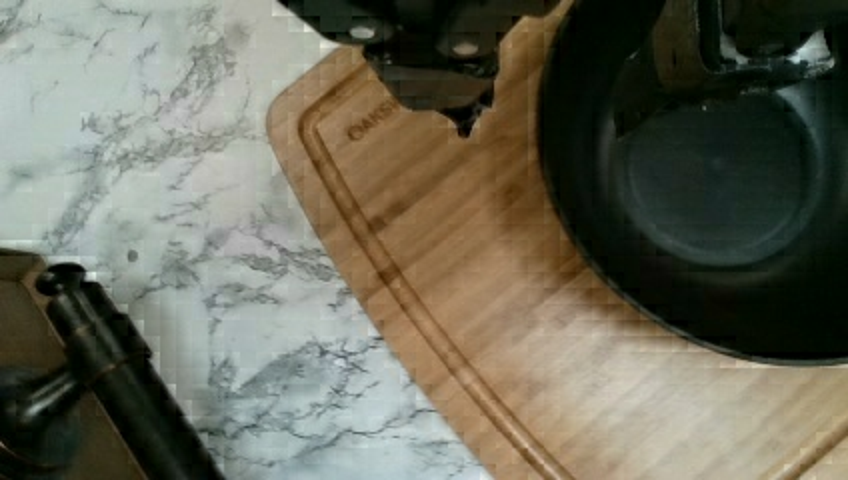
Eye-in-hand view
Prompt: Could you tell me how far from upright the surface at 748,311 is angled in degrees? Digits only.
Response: 28

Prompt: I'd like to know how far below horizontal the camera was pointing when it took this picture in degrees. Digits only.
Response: 79

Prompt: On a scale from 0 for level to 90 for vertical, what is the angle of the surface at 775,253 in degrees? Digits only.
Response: 13

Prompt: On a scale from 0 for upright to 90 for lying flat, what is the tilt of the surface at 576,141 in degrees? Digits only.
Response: 29

